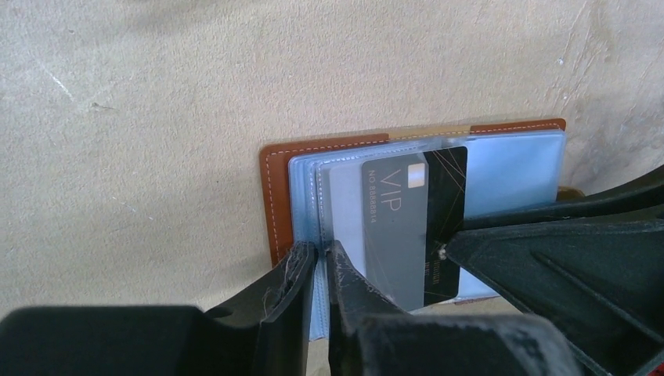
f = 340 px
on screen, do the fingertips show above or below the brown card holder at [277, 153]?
below
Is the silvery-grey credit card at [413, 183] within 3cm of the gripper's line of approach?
no
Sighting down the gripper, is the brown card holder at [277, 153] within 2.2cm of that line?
no
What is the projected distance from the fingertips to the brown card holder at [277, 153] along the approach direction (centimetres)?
2.5cm
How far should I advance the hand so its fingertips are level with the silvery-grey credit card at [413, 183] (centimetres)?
2.5cm
